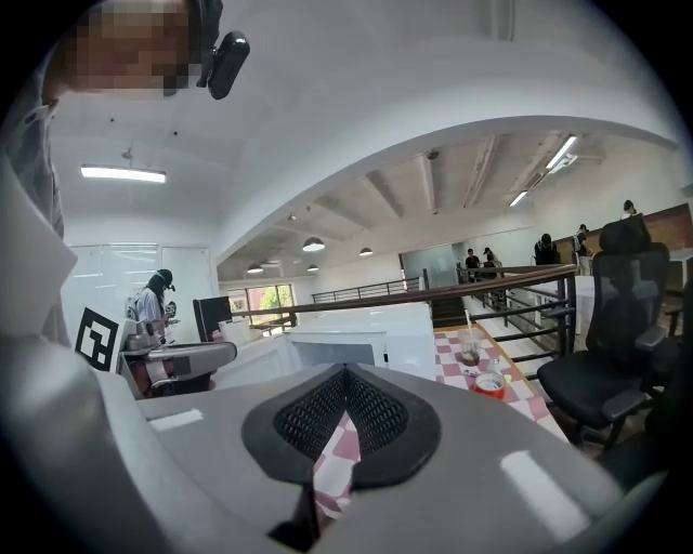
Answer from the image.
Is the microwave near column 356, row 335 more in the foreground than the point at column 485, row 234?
Yes
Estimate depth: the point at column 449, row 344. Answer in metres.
0.709 m
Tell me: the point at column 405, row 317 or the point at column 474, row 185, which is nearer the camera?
The point at column 405, row 317
